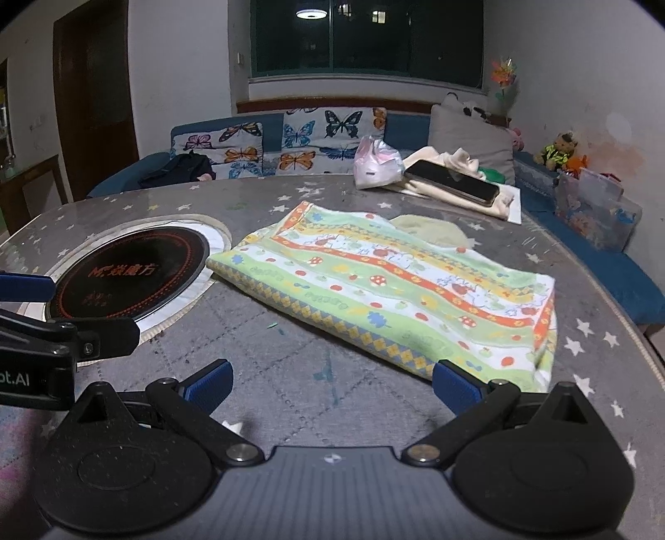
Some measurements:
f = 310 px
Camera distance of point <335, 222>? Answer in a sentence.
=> Measured from the camera, point <335, 222> is 33.8 cm away.
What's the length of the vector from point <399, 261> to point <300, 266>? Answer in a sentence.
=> Point <399, 261> and point <300, 266> are 8.6 cm apart.
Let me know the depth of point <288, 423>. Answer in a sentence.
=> Seen from the camera, point <288, 423> lies at a depth of 17.1 cm.
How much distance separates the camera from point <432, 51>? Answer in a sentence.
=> The z-distance from the camera to point <432, 51> is 201.5 cm.
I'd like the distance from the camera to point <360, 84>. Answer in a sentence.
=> Relative to the camera, point <360, 84> sits at a depth of 207.6 cm.
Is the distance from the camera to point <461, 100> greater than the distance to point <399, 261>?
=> yes
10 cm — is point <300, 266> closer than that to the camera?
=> no
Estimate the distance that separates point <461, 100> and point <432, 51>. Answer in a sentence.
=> Going straight from point <461, 100> to point <432, 51> covers 81.9 cm.
